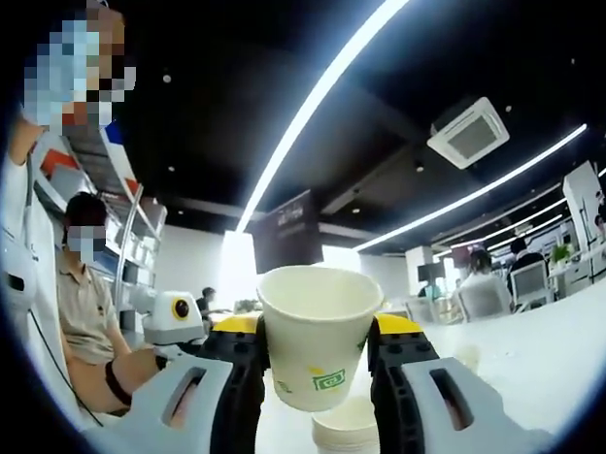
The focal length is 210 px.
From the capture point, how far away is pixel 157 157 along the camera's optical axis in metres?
2.623

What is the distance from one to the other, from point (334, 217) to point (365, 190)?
49.98 inches

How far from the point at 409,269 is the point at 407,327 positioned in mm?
6775

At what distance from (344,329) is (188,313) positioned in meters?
0.208

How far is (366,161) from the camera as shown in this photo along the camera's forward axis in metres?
2.843

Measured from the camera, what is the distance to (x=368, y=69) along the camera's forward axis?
1526 mm

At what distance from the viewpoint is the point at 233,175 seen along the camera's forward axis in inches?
126.38

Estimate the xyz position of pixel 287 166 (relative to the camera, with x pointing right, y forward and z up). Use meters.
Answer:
(-0.235, 3.056, 0.929)

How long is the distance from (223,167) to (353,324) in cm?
334.6

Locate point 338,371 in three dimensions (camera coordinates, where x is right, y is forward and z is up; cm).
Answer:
(1.7, 8.6, -7.5)

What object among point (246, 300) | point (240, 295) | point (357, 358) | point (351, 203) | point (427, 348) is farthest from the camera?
point (240, 295)

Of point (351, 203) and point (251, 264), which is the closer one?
point (351, 203)

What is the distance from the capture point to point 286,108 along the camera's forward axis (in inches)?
81.98

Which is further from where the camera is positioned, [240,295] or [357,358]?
[240,295]

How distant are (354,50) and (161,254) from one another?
5.274m

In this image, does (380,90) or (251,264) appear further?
(251,264)

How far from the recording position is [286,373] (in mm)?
90

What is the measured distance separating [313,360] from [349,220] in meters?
4.702

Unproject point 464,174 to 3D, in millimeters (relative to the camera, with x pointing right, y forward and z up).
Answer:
(2814, 2690, 920)

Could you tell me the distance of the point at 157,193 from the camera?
3505 millimetres

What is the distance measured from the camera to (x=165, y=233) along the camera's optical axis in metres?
4.341

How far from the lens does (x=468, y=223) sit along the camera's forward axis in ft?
13.798

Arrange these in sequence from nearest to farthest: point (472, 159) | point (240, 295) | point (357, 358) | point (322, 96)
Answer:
point (357, 358) → point (322, 96) → point (472, 159) → point (240, 295)
